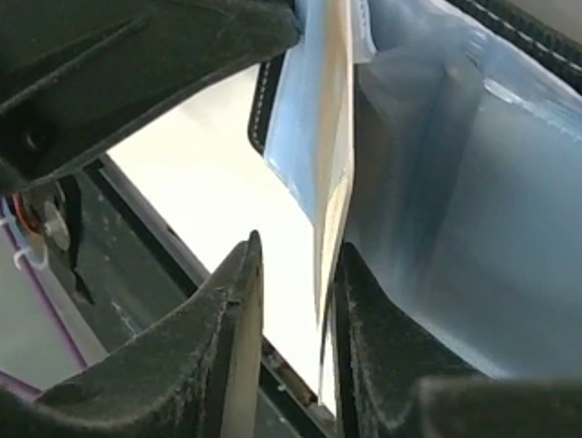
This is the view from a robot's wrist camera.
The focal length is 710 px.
Question: Estimate how far from the lens point (277, 323) is.
Answer: roughly 25.5 centimeters

Question: How far does the camera sit from point (434, 24)?
Answer: roughly 12.9 centimeters

Question: How far away does point (194, 53) sit from the point where this was shot?
Answer: roughly 17.1 centimeters

Question: Given 9.8 centimeters, is point (447, 111) nearer the camera than that?
Answer: no

Question: How far off is point (452, 272) from point (266, 205)?
Answer: roughly 8.9 centimeters

Question: please estimate depth for point (176, 228)
Answer: roughly 29.6 centimeters

